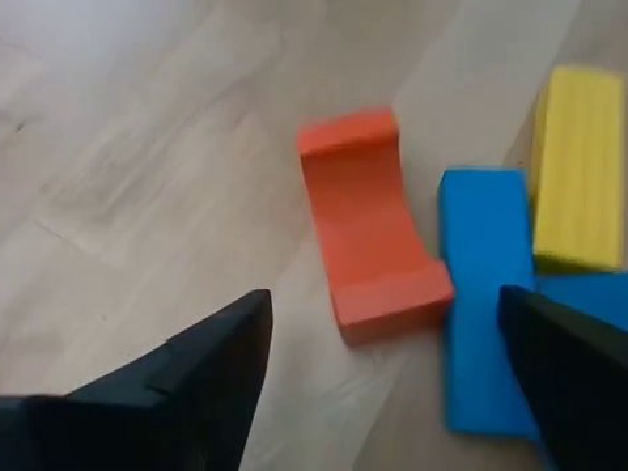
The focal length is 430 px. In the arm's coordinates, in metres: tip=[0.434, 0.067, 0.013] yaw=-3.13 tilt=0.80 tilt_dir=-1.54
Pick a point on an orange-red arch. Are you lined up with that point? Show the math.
Orange-red arch: pixel (369, 228)
Where the gripper would land if it went straight down: (381, 315)
Error right in the picture ~ -0.003 m
Error up in the picture ~ 0.027 m
Picture right, in the arm's axes = (cos(yaw), sin(yaw)) = (cos(-3.13), sin(-3.13)) = (-1.000, -0.012)
Picture up, in the arm's axes = (-sin(yaw), cos(yaw)) = (0.012, -1.000)
Move = error right * picture right + error up * picture up = -0.003 * (-1.000, -0.012) + 0.027 * (0.012, -1.000) = (0.003, -0.027) m
New position = tip + move = (0.434, 0.067) + (0.003, -0.027) = (0.437, 0.040) m
Distance to move = sqrt(0.003**2 + (-0.027)**2) = 0.027 m
Lined up (within 0.02 m)? 0.027 >= 0.02, so no
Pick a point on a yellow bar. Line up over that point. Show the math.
Yellow bar: pixel (580, 164)
Where the gripper would land if it went straight down: (381, 315)
Error right in the picture ~ 0.064 m
Error up in the picture ~ 0.048 m
Picture right, in the arm's axes = (cos(yaw), sin(yaw)) = (cos(-3.13), sin(-3.13)) = (-1.000, -0.012)
Picture up, in the arm's axes = (-sin(yaw), cos(yaw)) = (0.012, -1.000)
Move = error right * picture right + error up * picture up = 0.064 * (-1.000, -0.012) + 0.048 * (0.012, -1.000) = (-0.063, -0.049) m
New position = tip + move = (0.434, 0.067) + (-0.063, -0.049) = (0.371, 0.018) m
Distance to move = sqrt((-0.063)**2 + (-0.049)**2) = 0.080 m
Lined up already (within 0.02 m)? 0.080 >= 0.02, so no
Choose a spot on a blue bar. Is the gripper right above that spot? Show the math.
Blue bar: pixel (480, 306)
Where the gripper would land if it went straight down: (381, 315)
Error right in the picture ~ 0.027 m
Error up in the picture ~ 0.004 m
Picture right, in the arm's axes = (cos(yaw), sin(yaw)) = (cos(-3.13), sin(-3.13)) = (-1.000, -0.012)
Picture up, in the arm's axes = (-sin(yaw), cos(yaw)) = (0.012, -1.000)
Move = error right * picture right + error up * picture up = 0.027 * (-1.000, -0.012) + 0.004 * (0.012, -1.000) = (-0.027, -0.004) m
New position = tip + move = (0.434, 0.067) + (-0.027, -0.004) = (0.407, 0.063) m
Distance to move = sqrt((-0.027)**2 + (-0.004)**2) = 0.027 m
Lined up (within 0.02 m)? 0.027 >= 0.02, so no
